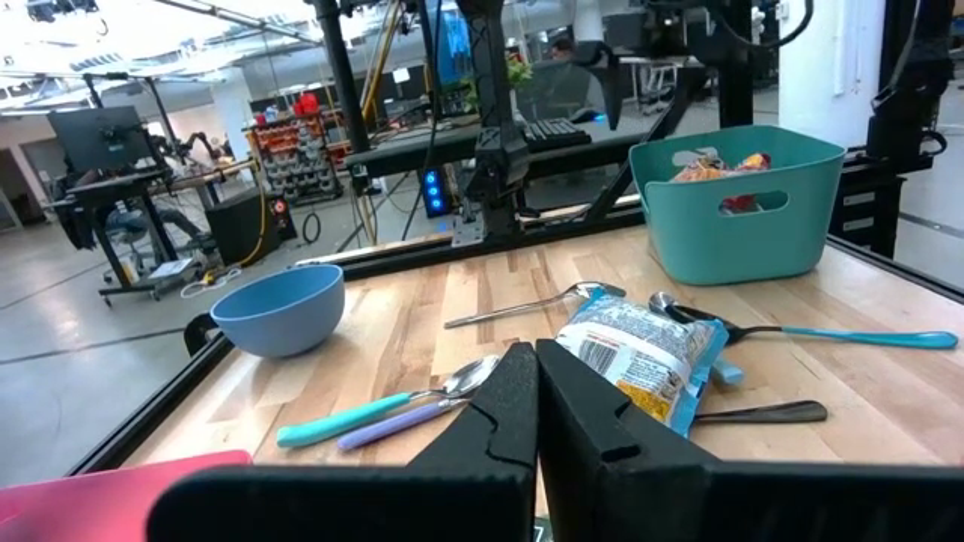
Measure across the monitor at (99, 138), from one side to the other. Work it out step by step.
Real span ≈ 37.5 cm
Edge pixels: (96, 108), (103, 168)
Apparent span = √((103 - 96)² + (168 - 108)²) = 60 px
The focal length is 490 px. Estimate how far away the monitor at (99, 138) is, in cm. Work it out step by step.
Depth = focal length · real span / apparent span = 490 · 37.5 / 60 = 306.2 cm
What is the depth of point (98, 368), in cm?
238.9
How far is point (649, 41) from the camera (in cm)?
54.1
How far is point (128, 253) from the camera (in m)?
3.526
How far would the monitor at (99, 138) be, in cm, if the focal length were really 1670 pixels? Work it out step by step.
Depth = focal length · real span / apparent span = 1670 · 37.5 / 60 = 1043.8 cm
